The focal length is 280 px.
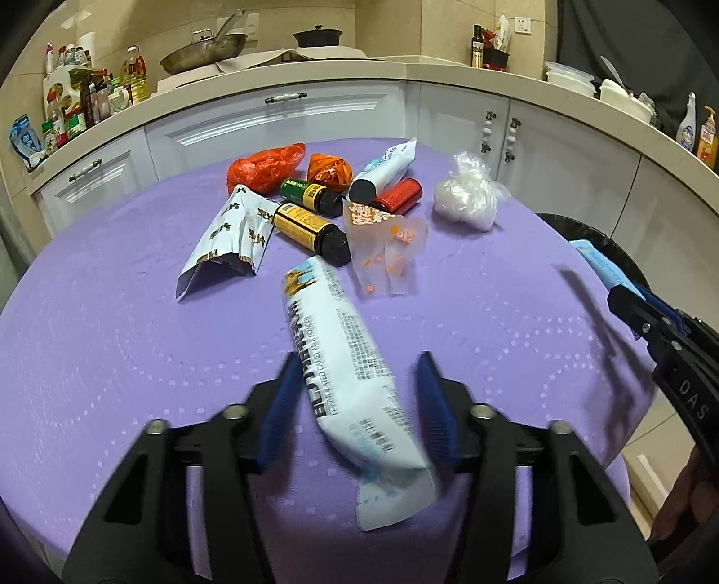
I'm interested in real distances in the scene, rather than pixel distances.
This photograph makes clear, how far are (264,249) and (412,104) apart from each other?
850 millimetres

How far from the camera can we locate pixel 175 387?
114mm

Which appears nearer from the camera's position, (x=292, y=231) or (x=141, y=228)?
(x=292, y=231)

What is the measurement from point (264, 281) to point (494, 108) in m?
0.693

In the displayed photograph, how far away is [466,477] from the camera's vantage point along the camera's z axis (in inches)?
3.47

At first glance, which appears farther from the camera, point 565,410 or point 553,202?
point 553,202

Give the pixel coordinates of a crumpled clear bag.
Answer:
(465, 200)

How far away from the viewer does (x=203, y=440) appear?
61 mm

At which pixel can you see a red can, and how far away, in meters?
[400,198], 0.210 meters

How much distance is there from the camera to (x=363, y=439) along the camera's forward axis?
7.5cm

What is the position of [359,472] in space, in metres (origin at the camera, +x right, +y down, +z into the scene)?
(-0.001, 0.072, 0.093)

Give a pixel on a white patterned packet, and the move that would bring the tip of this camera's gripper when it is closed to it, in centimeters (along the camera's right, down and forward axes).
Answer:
(229, 238), offset (-8.5, -6.9, 3.3)

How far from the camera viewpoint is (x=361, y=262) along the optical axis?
0.571ft

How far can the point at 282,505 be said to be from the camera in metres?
0.081

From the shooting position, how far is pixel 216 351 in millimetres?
132

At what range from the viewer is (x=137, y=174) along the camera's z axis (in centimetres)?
50.4

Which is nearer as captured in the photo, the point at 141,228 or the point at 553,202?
the point at 141,228

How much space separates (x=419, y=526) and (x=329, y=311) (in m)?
0.101

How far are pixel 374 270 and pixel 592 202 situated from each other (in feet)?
1.856

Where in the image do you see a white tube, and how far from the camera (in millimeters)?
(382, 171), 227 millimeters

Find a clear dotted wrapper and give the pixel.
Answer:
(387, 252)

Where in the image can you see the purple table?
(113, 360)

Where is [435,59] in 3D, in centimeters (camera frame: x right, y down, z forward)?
(27.6, -86.3, 74.1)
